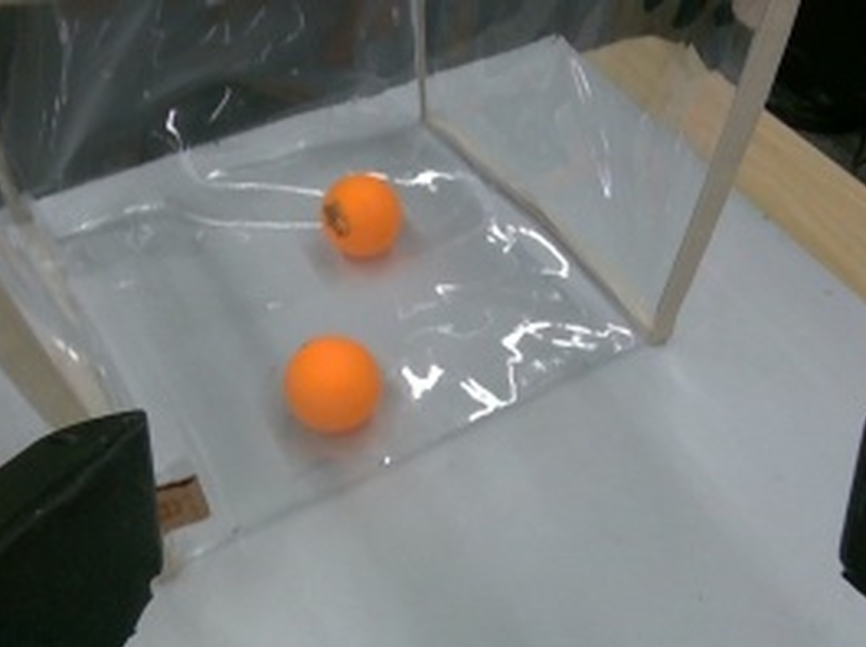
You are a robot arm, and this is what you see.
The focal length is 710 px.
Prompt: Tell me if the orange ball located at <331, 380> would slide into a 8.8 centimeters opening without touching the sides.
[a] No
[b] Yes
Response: [b]

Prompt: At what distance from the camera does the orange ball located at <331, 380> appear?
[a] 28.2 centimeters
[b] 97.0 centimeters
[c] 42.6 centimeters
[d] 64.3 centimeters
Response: [a]

